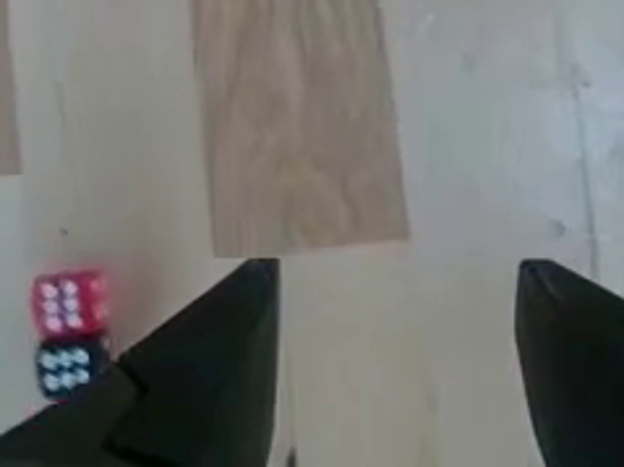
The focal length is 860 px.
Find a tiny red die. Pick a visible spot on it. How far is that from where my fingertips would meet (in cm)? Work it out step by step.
Where the fingertips would meet: at (409, 295), depth ≈ 10.9 cm
Tiny red die: at (71, 290), depth ≈ 18.9 cm
Ahead = object depth - fingertip depth = 18.9 - 10.9 = 8.0 cm
Right of the fingertips ≈ -6.7 cm
Down from the fingertips ≈ 1.3 cm
Distance = √(ahead² + right² + down²) = √(8.0² + (-6.7)² + 1.3²) = 10.5 cm
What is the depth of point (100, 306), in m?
0.195
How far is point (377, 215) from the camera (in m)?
0.203
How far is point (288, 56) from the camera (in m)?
0.206
